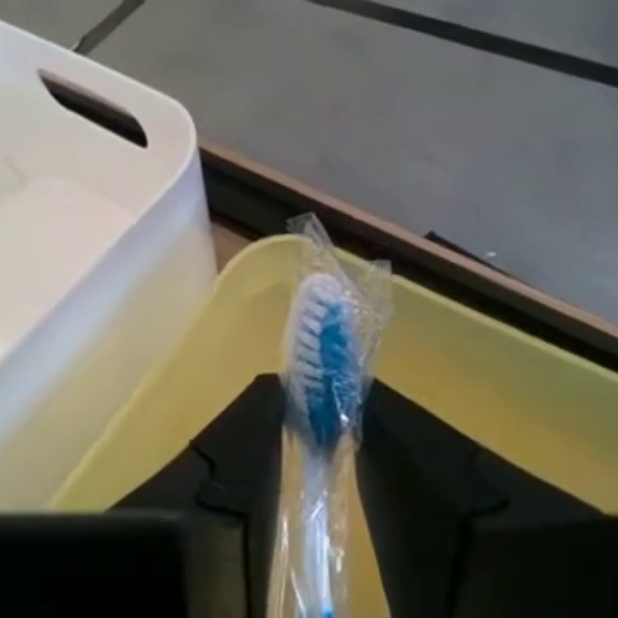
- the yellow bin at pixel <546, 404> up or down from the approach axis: Down.
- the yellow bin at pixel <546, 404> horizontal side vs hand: Right.
